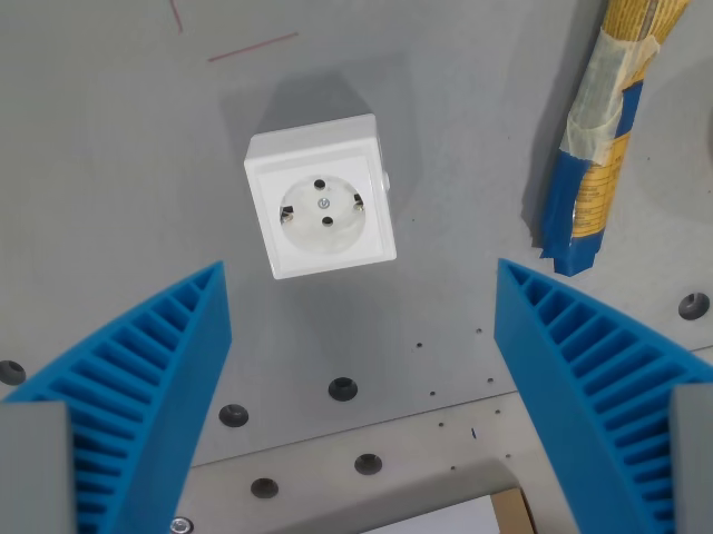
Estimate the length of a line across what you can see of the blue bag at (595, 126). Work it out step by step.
Real size ≈ 3.0 cm
Endpoints: (568, 117), (628, 138)
Apparent size = √((628 - 568)² + (138 - 117)²) = 64 px
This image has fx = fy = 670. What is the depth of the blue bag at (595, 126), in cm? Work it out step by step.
Distance from the camera = focal length × real size / apparent size = 670 × 3.0 / 64 = 31.4 cm
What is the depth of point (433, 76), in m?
0.335
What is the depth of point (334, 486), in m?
0.450
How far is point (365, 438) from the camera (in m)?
0.433
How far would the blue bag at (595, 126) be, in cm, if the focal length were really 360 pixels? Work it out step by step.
Distance from the camera = focal length × real size / apparent size = 360 × 3.0 / 64 = 16.9 cm
